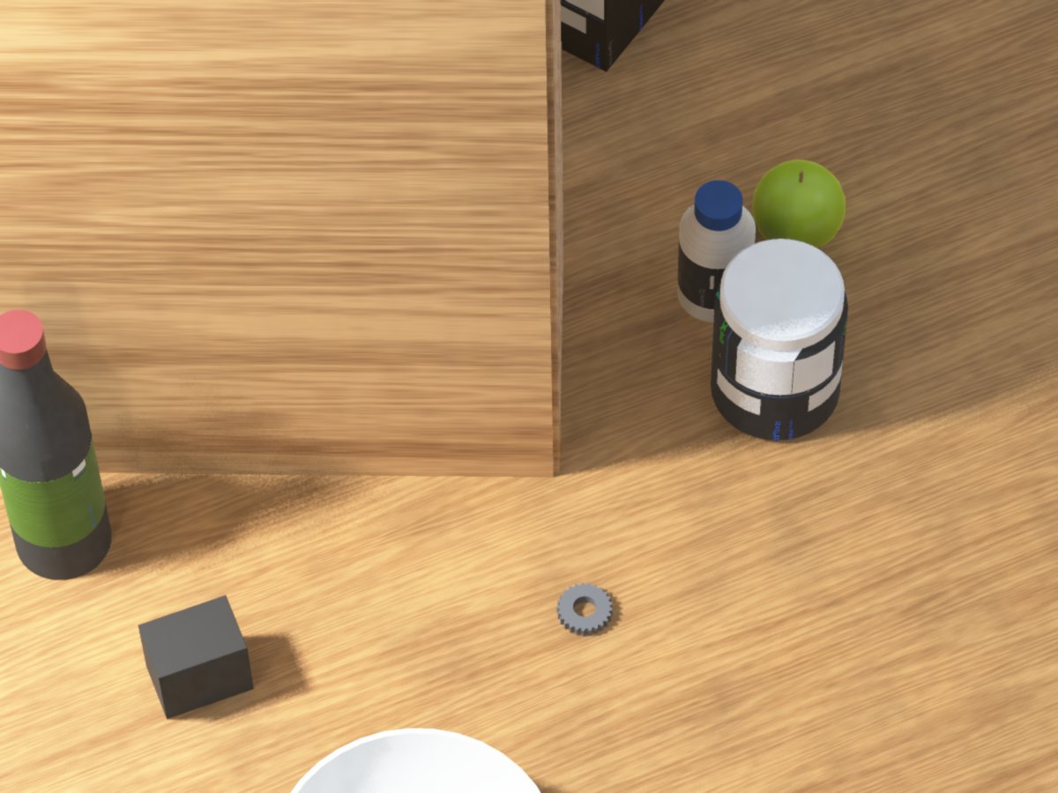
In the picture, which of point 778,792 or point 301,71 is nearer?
point 301,71

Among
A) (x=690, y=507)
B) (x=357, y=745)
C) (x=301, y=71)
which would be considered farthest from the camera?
(x=690, y=507)

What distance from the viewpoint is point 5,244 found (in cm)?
220.1

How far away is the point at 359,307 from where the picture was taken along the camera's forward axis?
7.376ft

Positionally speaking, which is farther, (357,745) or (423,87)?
(357,745)

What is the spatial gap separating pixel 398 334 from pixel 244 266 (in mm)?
110

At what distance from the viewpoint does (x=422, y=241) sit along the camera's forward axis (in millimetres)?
2190

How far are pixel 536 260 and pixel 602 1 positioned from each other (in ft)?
1.185

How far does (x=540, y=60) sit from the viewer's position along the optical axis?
6.716 ft

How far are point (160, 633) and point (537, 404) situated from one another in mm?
267

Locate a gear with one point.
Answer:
(588, 596)

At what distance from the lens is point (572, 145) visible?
8.340ft

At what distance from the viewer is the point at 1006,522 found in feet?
7.808

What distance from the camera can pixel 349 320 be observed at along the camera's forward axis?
225.9cm

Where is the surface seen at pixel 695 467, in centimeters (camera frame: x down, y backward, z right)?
(4.4, -240.5, 10.4)

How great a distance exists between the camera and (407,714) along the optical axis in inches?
91.06

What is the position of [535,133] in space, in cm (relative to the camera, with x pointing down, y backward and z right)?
(-14.4, -210.2, 0.4)

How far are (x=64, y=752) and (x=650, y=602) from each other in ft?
1.203
